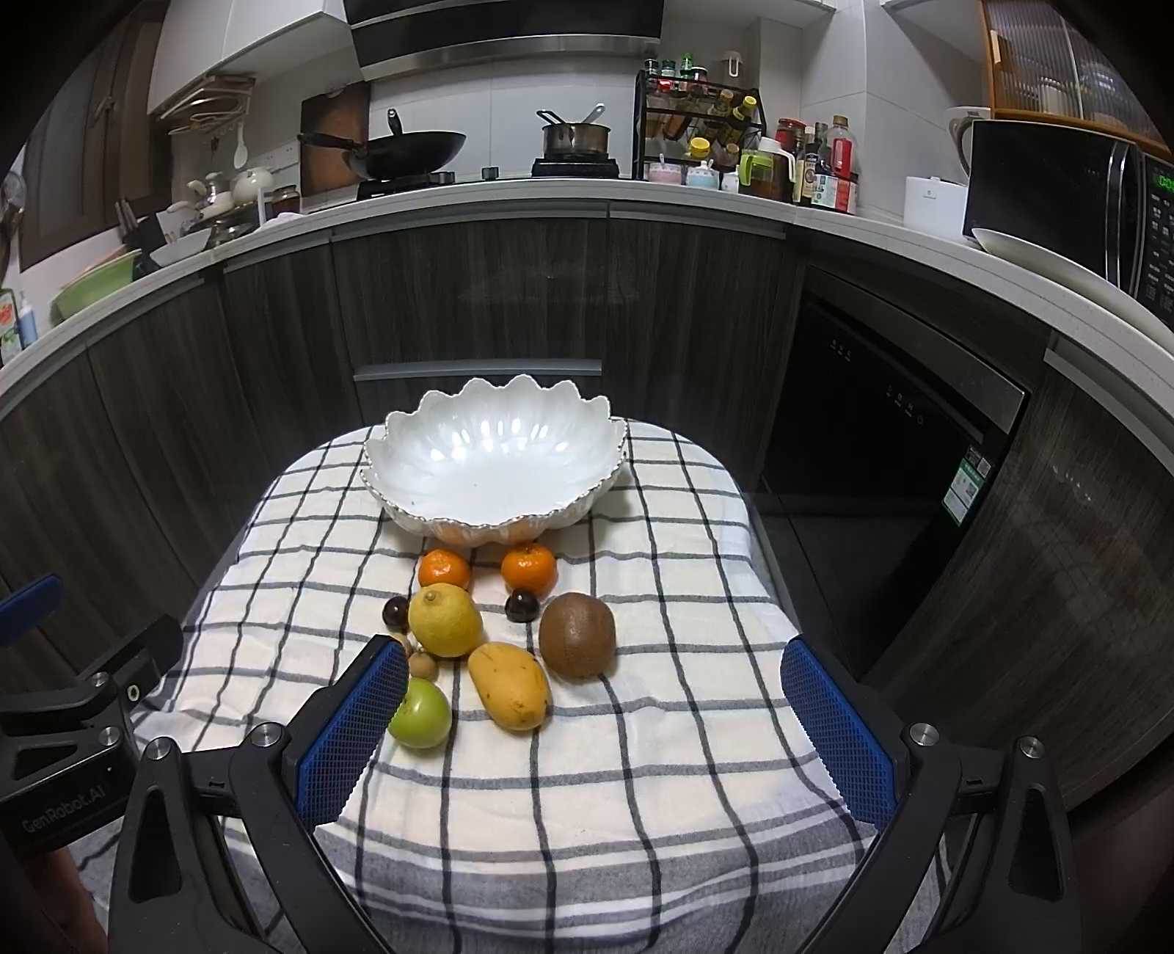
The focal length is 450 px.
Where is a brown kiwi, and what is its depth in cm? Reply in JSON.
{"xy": [577, 635], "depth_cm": 30.6}
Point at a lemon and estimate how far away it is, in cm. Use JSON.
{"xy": [444, 622], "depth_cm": 30.0}
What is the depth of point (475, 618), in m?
0.322
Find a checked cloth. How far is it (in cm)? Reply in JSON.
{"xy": [660, 660], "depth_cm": 33.9}
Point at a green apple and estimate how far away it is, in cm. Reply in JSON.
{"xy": [422, 714], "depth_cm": 25.2}
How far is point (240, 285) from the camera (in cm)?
75.2
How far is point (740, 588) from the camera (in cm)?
39.7
